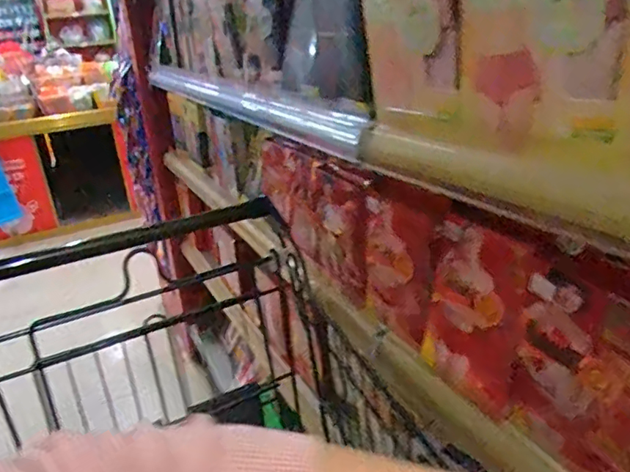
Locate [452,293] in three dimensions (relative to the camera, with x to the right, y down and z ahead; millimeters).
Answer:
(137, 57, 517)

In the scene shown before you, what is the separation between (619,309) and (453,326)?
0.617ft

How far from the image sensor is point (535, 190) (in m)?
0.375

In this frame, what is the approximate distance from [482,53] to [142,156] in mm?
1832

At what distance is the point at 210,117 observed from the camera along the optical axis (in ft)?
3.746

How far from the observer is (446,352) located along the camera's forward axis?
532 mm

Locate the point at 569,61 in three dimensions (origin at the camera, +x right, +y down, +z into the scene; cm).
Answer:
(16.0, -11.0, 32.7)

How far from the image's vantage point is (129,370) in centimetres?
67.7

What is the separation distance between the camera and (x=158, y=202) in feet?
7.024

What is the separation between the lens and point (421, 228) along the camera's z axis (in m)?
0.560

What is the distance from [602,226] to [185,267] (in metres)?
0.619

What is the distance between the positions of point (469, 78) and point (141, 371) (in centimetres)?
54.3

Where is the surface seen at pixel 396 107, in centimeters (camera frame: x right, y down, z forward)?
(7.8, -12.3, 50.0)

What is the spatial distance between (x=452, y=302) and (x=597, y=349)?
163mm

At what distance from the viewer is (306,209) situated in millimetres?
798

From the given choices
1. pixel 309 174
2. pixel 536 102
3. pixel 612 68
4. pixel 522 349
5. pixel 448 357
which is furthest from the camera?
pixel 309 174

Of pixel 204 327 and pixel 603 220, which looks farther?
pixel 204 327

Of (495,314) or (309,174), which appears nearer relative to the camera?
(495,314)

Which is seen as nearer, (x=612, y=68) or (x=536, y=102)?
(x=612, y=68)

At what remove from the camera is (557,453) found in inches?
16.56

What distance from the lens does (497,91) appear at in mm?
383

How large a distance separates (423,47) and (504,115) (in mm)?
98

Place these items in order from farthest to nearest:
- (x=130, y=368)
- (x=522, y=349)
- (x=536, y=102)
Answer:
(x=130, y=368) → (x=522, y=349) → (x=536, y=102)
